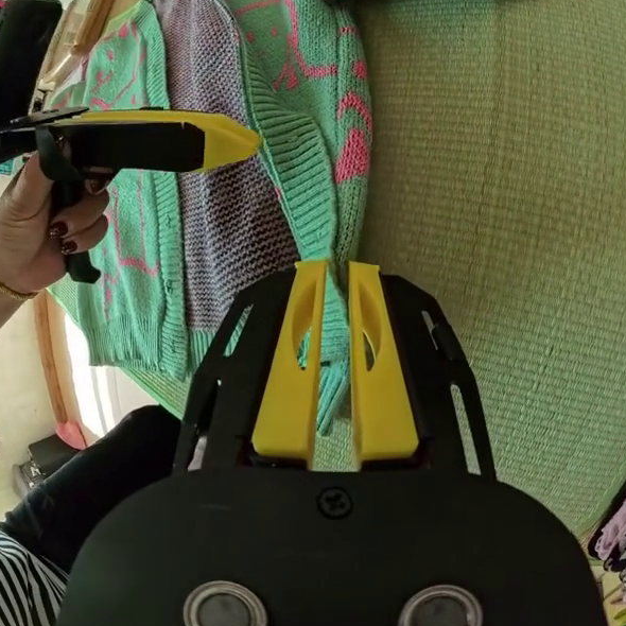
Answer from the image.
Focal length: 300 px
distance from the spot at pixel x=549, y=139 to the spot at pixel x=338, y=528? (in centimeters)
28.9
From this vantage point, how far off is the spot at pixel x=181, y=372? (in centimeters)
40.3
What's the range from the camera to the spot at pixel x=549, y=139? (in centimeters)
16.9
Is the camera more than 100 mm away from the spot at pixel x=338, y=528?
no
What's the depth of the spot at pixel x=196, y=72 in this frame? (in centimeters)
26.9
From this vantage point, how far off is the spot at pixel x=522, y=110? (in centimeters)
17.2
